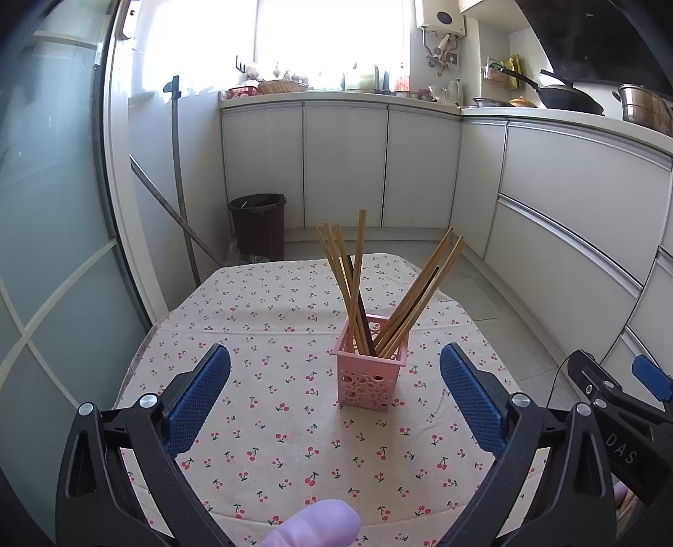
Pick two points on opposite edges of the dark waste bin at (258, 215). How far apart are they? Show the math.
Physical size ≈ 21.4 cm
Edges: (234, 227), (284, 227)
Apparent size = 284 - 234 = 50 px
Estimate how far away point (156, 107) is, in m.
0.49
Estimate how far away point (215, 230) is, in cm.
107.0
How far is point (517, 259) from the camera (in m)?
0.82
